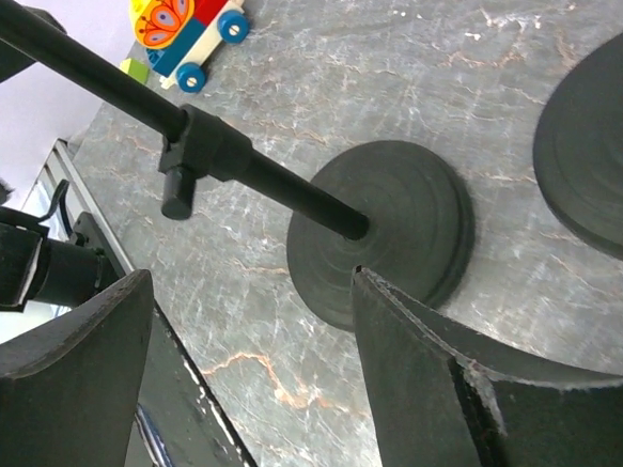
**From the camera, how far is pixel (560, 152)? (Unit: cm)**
Roughly 21.9 centimeters

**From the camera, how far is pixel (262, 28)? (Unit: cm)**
Roughly 40.8 centimeters

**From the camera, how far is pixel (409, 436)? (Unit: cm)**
Roughly 9.7 centimeters

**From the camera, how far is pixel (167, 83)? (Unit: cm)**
Roughly 44.5 centimeters

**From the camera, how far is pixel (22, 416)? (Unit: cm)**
Roughly 6.2 centimeters

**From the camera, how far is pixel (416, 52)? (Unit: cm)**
Roughly 29.9 centimeters

